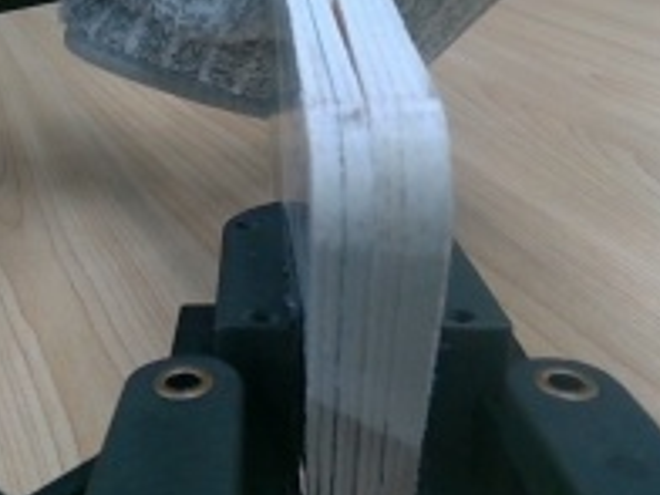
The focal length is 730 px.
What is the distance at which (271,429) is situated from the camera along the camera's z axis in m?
0.080

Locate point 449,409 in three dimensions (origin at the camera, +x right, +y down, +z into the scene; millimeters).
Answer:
(12, 17, 78)

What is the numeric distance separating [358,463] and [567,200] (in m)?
0.238

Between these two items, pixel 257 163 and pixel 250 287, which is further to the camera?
pixel 257 163

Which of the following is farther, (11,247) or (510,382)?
(11,247)

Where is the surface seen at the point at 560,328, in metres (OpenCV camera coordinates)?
(0.069, 0.024, 0.227)

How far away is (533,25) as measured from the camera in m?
0.453

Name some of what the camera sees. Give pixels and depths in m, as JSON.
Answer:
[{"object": "book", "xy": [365, 240], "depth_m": 0.055}]

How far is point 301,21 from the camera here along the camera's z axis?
68 millimetres

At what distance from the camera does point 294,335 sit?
78 mm

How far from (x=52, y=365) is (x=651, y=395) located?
169mm

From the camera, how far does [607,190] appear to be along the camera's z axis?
0.292 metres

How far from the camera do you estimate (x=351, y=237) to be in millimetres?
54

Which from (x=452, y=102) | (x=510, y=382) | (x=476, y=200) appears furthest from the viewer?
(x=452, y=102)

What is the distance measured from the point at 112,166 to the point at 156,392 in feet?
0.859

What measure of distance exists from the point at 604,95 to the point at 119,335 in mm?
262

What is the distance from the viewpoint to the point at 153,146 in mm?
331

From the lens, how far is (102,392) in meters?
0.206
